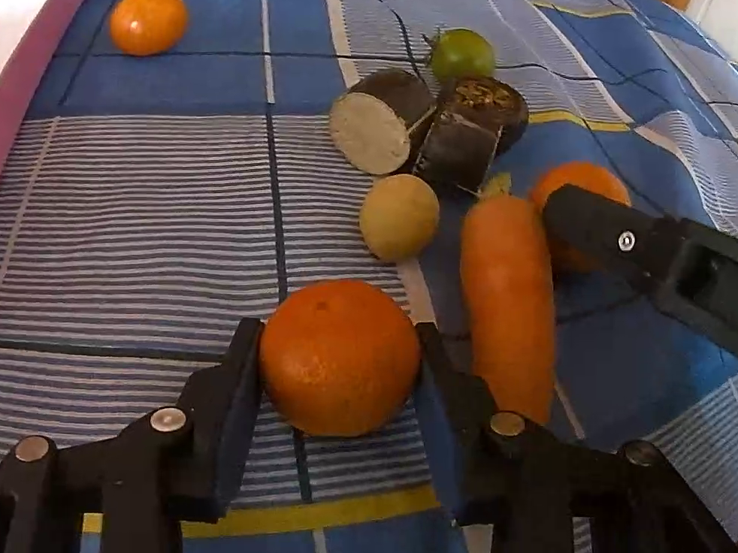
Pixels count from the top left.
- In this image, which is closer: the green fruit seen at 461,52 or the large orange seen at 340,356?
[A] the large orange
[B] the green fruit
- A
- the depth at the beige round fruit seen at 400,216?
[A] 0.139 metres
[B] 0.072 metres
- A
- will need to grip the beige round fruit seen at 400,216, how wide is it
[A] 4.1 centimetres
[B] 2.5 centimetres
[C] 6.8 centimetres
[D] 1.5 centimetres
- B
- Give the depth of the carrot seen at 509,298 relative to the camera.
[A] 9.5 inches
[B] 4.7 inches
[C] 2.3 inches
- B
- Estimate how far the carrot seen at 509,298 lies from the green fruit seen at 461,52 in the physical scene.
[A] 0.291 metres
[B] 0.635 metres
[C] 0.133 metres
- C
